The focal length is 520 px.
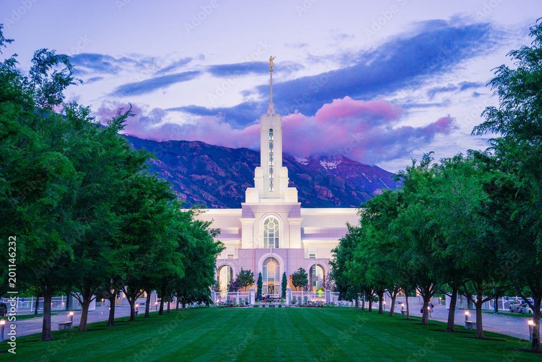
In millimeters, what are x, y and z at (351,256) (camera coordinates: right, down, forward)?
(7963, 7454, 51094)

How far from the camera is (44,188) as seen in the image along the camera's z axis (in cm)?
1375

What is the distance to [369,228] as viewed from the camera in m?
38.0

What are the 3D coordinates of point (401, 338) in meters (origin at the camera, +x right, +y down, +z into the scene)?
(5.72, 6.90, 22.58)

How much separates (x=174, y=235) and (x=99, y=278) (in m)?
8.15

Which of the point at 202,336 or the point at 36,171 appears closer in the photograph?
the point at 36,171

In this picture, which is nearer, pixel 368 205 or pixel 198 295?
pixel 368 205

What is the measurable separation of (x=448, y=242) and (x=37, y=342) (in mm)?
17738

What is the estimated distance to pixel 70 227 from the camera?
19438 millimetres

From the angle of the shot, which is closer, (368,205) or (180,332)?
(180,332)

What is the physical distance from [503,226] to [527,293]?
36.7 meters

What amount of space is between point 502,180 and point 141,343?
14.5 metres

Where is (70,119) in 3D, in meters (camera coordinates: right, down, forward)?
(-9.40, -2.89, 24.17)

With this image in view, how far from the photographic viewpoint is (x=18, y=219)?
13.0 meters

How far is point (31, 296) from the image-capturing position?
64562 mm

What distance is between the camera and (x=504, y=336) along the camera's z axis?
1033 inches

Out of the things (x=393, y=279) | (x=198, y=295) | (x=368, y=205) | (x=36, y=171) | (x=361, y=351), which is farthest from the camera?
(x=198, y=295)

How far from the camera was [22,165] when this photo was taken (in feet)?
42.2

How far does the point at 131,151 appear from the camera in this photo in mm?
29234

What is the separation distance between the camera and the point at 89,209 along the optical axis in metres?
23.9

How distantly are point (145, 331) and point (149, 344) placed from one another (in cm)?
722

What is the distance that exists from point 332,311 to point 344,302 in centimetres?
2078

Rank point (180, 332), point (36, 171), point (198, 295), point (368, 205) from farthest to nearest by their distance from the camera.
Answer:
point (198, 295), point (368, 205), point (180, 332), point (36, 171)
